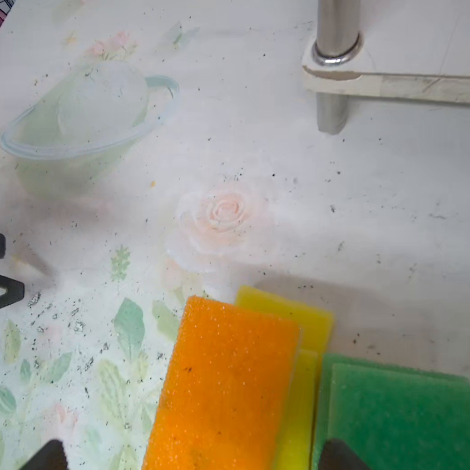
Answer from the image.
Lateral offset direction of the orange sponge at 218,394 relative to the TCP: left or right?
My answer: right.

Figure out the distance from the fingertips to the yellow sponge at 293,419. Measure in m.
My estimate: 0.094 metres.

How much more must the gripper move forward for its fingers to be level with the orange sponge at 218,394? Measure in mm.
I'd say 58 millimetres.

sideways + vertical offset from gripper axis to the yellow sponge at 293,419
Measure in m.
The in-plane displacement from the gripper axis to the yellow sponge at 293,419 amounts to 0.054 metres to the right and 0.052 metres down.

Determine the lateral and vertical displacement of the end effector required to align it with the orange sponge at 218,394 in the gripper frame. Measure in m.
Go 0.012 metres to the right and 0.037 metres down.

